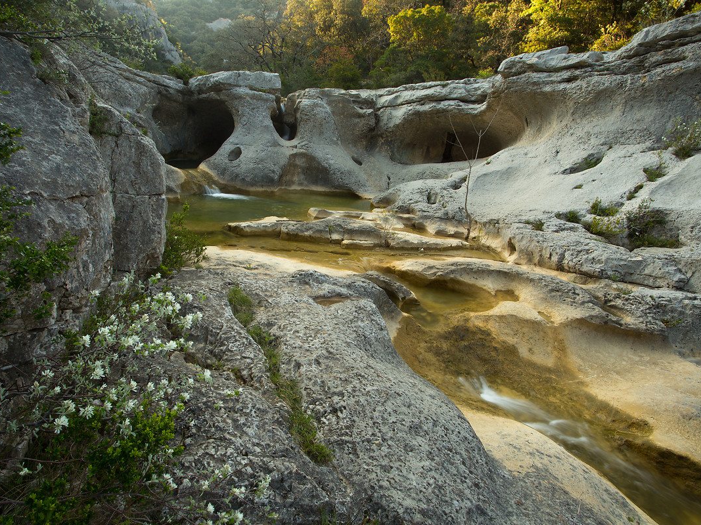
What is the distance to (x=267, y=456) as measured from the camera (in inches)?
110

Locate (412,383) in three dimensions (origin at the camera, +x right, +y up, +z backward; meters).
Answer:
(0.66, -1.31, -4.40)

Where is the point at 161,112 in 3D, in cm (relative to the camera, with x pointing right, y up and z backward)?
(-999, 794, -2105)

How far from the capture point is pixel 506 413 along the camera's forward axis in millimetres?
5428

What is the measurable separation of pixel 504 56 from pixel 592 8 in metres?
5.00

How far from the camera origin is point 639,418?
213 inches

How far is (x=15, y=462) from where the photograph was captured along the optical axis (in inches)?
83.1

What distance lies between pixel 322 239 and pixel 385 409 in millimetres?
7598

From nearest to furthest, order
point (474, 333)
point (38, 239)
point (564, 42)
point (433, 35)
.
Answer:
point (38, 239) < point (474, 333) < point (564, 42) < point (433, 35)

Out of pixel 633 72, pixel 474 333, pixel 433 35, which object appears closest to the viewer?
pixel 474 333

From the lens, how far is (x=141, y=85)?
59.4ft

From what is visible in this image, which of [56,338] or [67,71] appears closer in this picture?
[56,338]

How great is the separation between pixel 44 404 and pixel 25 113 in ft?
8.01

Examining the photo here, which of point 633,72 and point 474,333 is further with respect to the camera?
point 633,72

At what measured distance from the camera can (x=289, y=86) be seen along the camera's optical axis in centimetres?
2724

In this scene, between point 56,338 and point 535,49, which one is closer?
point 56,338

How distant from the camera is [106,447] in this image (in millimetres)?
1948

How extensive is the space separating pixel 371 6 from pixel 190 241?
2740 centimetres

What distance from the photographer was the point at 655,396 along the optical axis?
561cm

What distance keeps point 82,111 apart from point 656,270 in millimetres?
9351

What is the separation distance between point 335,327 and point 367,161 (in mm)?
17751

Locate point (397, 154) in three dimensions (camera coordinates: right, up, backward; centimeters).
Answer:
(247, 579, -2186)

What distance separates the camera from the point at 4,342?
2336mm
